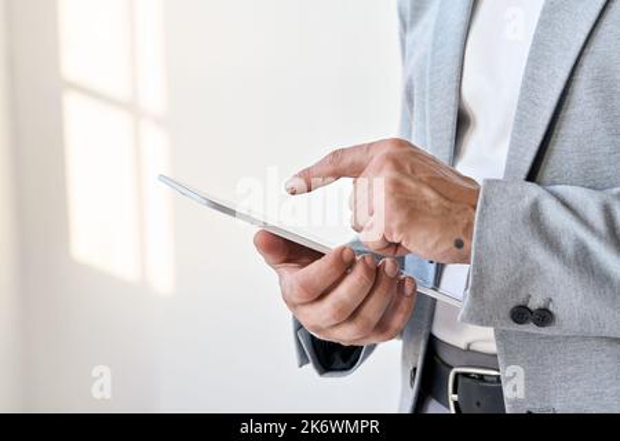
The front-to-back separation from the digital tablet located at (276, 228) back to the surface at (453, 343) is thirteen centimetres.
Looking through the camera, the belt buckle located at (465, 372) is about eighty-two centimetres away.
When the black belt located at (462, 379) and the surface at (616, 309) are compared by camera distance, the farther is the black belt located at (462, 379).
The z-distance from the camera to the surface at (452, 370) is eighty-three centimetres.
The estimated distance from the belt buckle located at (465, 372) to the digital tablet located at (276, 228) is twenty-one centimetres.
